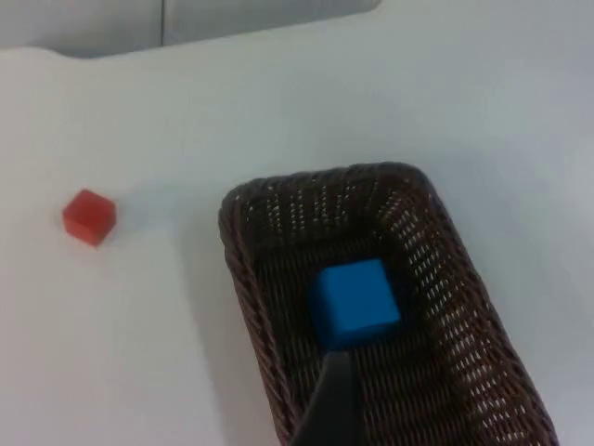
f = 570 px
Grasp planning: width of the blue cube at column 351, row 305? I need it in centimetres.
6.5

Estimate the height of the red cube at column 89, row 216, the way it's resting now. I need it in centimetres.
3.2

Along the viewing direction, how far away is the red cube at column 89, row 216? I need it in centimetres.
44.0

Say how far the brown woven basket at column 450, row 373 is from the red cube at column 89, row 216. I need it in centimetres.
31.1

